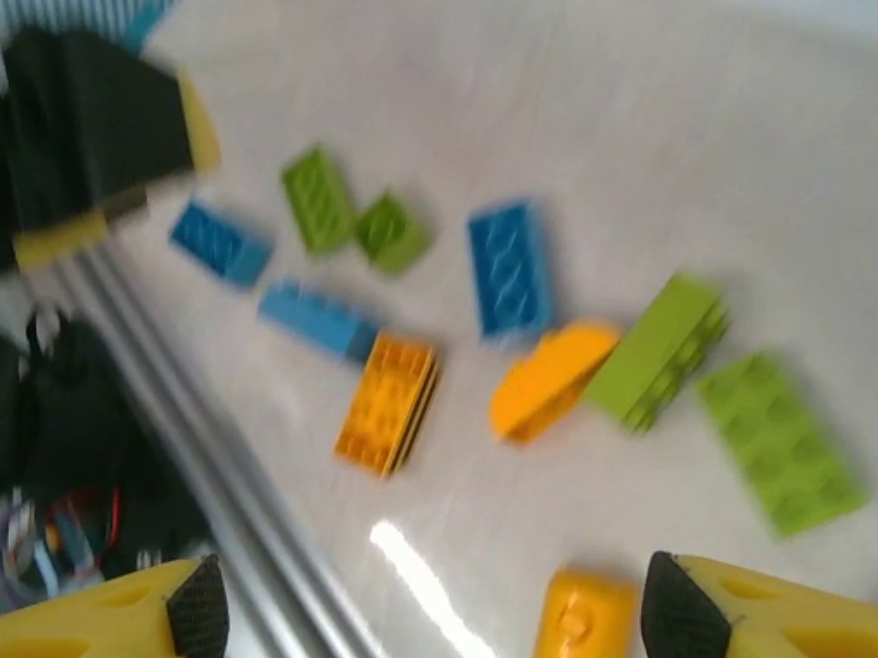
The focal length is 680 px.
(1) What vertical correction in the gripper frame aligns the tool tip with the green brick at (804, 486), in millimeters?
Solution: Move the gripper 78 mm down.
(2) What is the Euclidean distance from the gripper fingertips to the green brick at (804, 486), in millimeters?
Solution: The green brick at (804, 486) is 194 mm away.
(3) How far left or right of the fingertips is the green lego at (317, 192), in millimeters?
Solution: 62 mm to the left, roughly.
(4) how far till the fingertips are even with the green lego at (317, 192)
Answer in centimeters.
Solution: The green lego at (317, 192) is 31.2 cm ahead.
